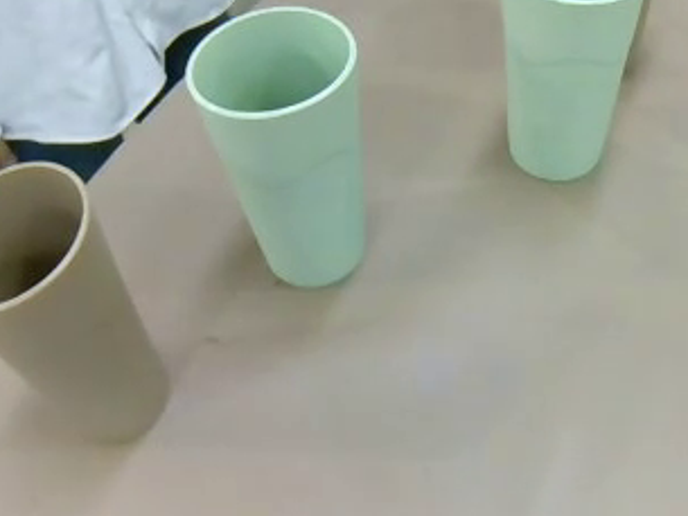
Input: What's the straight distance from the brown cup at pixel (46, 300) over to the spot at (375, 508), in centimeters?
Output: 20.4 cm.
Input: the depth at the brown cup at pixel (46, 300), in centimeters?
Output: 34.8 cm.
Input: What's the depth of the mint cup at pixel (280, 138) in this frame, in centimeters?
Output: 39.8 cm.
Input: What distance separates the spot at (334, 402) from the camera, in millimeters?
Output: 469 mm.
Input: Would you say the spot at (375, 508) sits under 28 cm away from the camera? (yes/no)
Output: No.
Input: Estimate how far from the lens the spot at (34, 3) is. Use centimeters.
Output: 67.6 cm.
